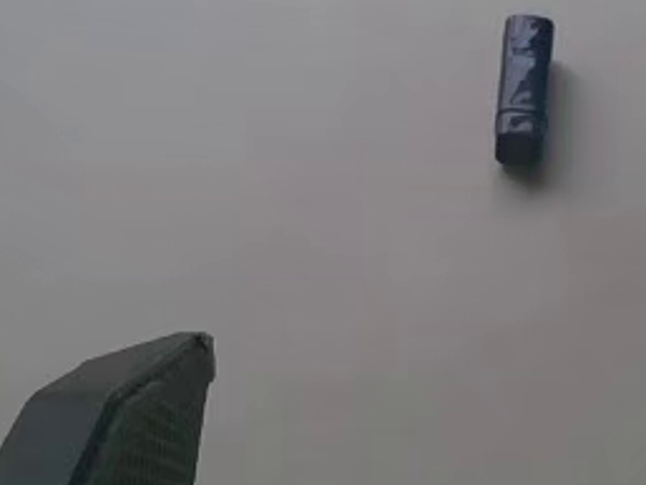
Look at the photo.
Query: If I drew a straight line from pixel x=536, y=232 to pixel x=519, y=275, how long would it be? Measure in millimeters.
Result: 10 mm.
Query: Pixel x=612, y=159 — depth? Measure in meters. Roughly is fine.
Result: 0.17 m.
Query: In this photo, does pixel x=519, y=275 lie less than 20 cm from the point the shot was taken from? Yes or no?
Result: Yes.
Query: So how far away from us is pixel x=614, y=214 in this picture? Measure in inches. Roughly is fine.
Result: 6 in.
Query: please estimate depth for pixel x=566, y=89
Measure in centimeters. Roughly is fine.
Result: 18 cm.
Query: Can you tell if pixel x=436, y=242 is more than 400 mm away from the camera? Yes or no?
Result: No.
